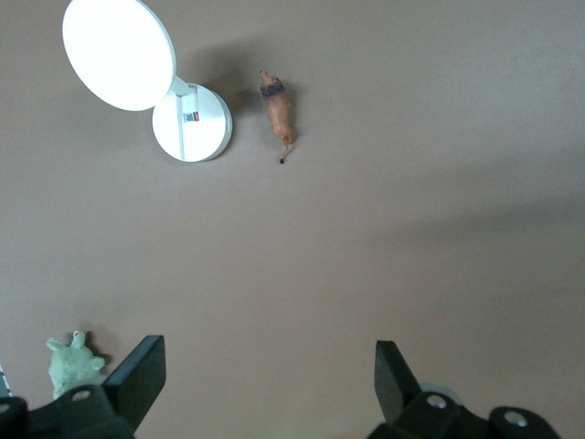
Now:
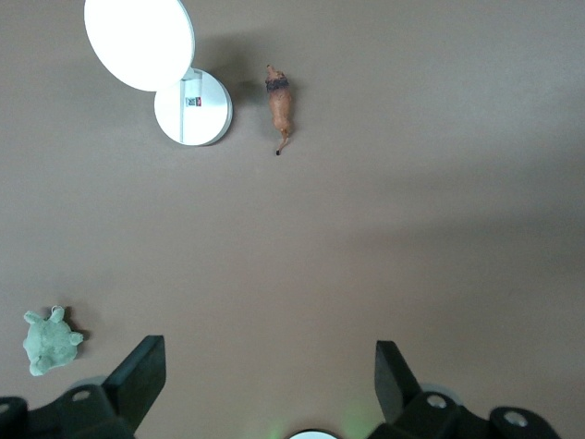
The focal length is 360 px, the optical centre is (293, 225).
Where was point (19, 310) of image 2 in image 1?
[43, 337]
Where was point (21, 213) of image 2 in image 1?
[38, 243]
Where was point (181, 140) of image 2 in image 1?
[182, 157]
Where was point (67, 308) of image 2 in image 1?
[87, 333]
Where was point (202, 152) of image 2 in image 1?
[206, 168]
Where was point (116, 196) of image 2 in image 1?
[125, 218]
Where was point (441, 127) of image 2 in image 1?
[455, 117]
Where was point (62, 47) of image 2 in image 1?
[62, 76]
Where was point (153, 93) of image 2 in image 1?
[150, 112]
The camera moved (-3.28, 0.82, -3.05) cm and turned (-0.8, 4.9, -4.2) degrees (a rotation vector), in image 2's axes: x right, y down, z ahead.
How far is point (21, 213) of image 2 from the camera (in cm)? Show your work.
Same point in image 1: (38, 243)
Lens distortion: small
Corrected for the turn = (38, 243) rotated by (0.8, -4.9, 4.2) degrees = (-12, 218)
Parallax in x = -12 - 21 = -33 px
Pixels from centre = -12 - 293 = -305 px
Depth = (focal length * move right - pixels from centre * move ahead) / parallax = (360 * (-3.28) - (-305) * (-3.05)) / (-33) = (-1180.8 - 930.25) / (-33) = -2111.05 / (-33) = 64.0 cm
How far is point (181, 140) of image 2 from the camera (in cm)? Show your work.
Same point in image 1: (182, 157)
Lens distortion: small
Corrected for the turn = (182, 157) rotated by (0.8, -4.9, 4.2) degrees = (153, 140)
Parallax in x = 153 - 181 = -28 px
Pixels from centre = 153 - 293 = -140 px
Depth = (focal length * move right - pixels from centre * move ahead) / parallax = (360 * (-3.28) - (-140) * (-3.05)) / (-28) = (-1180.8 - 427) / (-28) = -1607.8 / (-28) = 57.4 cm
